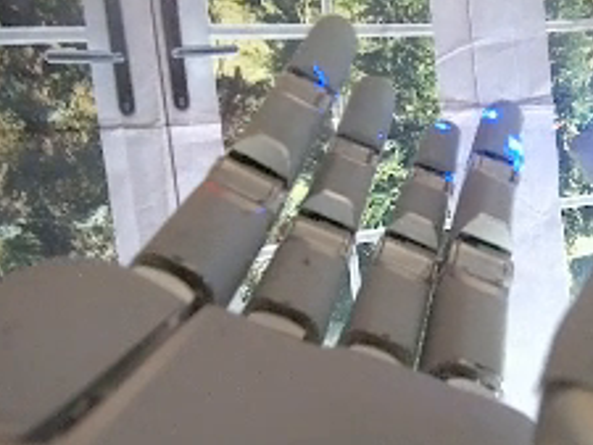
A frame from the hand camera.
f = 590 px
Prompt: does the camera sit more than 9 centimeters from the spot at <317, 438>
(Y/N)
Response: N

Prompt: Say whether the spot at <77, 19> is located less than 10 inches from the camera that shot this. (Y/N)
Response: N

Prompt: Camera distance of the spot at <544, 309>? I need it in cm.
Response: 66.2 centimeters

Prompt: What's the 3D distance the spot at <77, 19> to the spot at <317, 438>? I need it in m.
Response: 0.551 meters

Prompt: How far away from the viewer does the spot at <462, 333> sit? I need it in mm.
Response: 115 millimeters

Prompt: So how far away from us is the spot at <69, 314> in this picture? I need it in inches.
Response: 2.9 inches

